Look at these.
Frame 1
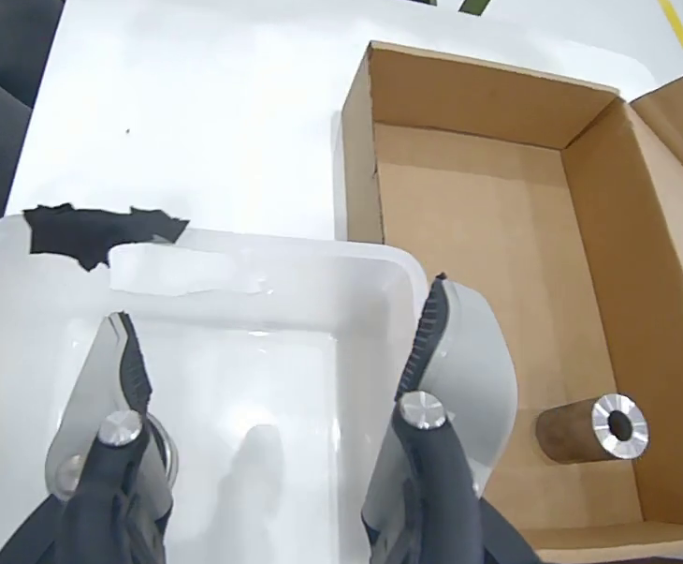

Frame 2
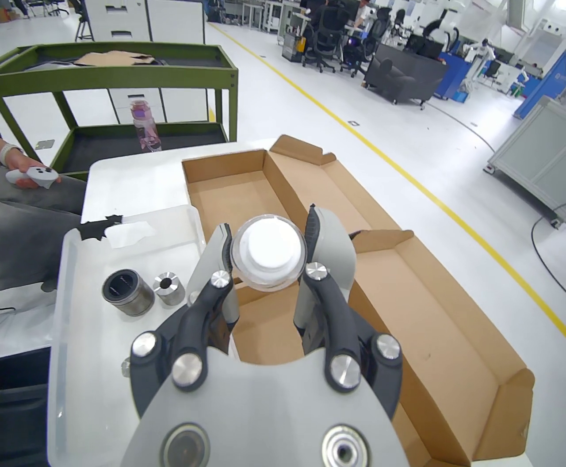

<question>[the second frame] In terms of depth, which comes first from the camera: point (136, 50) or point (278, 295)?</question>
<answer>When point (136, 50) and point (278, 295) are compared by distance to the camera, the closer is point (278, 295).</answer>
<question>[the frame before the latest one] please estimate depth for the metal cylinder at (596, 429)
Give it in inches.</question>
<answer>The camera depth at the metal cylinder at (596, 429) is 10 in.</answer>
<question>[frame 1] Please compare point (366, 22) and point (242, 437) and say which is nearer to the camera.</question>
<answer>Of the two, point (366, 22) and point (242, 437), the one nearest the camera is point (242, 437).</answer>
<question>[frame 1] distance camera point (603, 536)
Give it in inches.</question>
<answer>From the lens, point (603, 536) is about 10 in away.</answer>
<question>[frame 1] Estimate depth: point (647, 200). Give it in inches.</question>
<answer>From the look of it, point (647, 200) is 13 in from the camera.</answer>
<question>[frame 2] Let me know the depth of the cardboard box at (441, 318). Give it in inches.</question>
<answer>The cardboard box at (441, 318) is at a depth of 15 in.</answer>
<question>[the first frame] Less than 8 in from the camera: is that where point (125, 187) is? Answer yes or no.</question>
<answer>no</answer>
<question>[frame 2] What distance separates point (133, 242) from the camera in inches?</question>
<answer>Measured from the camera, point (133, 242) is 15 in away.</answer>
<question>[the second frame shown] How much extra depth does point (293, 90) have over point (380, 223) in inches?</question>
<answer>Along the optical axis, point (293, 90) is offset behind point (380, 223) by 88 in.</answer>
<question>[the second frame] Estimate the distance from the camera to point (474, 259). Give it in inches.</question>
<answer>The range from the camera to point (474, 259) is 53 in.</answer>
